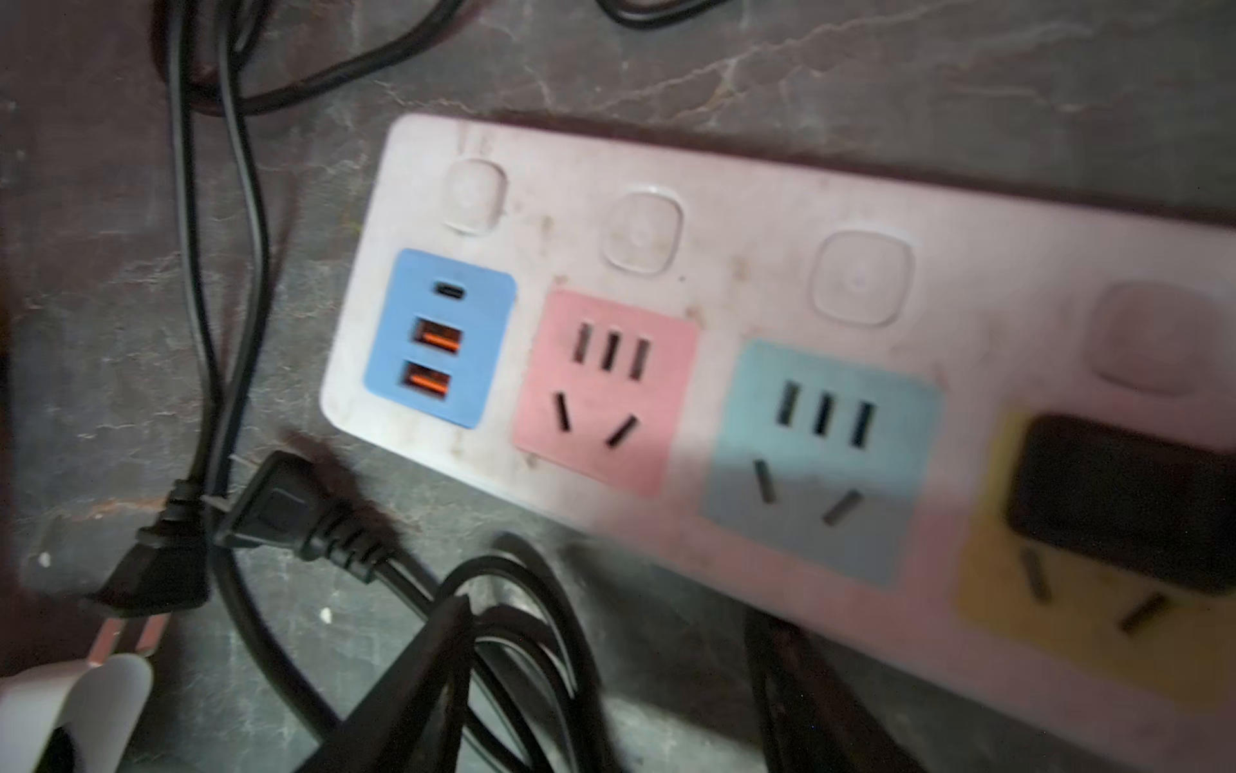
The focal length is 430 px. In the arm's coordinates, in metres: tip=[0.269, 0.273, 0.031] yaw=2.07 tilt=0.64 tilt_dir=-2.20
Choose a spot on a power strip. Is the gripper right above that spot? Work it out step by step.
Power strip: at (740, 361)
Going straight down, the gripper lands at: (636, 592)
Gap right in the image ≈ 0.027 m
Gap up in the image ≈ 0.052 m
Image right, in the arm's axes = (cos(yaw), sin(yaw)) = (cos(2.07), sin(2.07)) = (-0.479, 0.878)
Image up, in the arm's axes = (-sin(yaw), cos(yaw)) = (-0.878, -0.479)
Move = gap right × image right + gap up × image up = 0.027 × (-0.479, 0.878) + 0.052 × (-0.878, -0.479) = (-0.059, -0.001) m
Goal = tip + move = (0.269, 0.273) + (-0.059, -0.001) = (0.210, 0.272) m
Distance to move = √((-0.059)² + (-0.001)²) = 0.059 m
Lined up (within 0.02 m)? 0.059 ≥ 0.02, so no
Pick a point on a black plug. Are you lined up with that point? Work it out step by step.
Black plug: at (285, 513)
Going straight down, the gripper lands at: (636, 592)
Gap right in the image ≈ -0.104 m
Gap up in the image ≈ 0.016 m
Image right, in the arm's axes = (cos(yaw), sin(yaw)) = (cos(2.07), sin(2.07)) = (-0.479, 0.878)
Image up, in the arm's axes = (-sin(yaw), cos(yaw)) = (-0.878, -0.479)
Move = gap right × image right + gap up × image up = -0.104 × (-0.479, 0.878) + 0.016 × (-0.878, -0.479) = (0.036, -0.099) m
Goal = tip + move = (0.269, 0.273) + (0.036, -0.099) = (0.305, 0.174) m
Distance to move = √(0.036² + (-0.099)²) = 0.105 m
Lined up (within 0.02 m)? 0.105 ≥ 0.02, so no
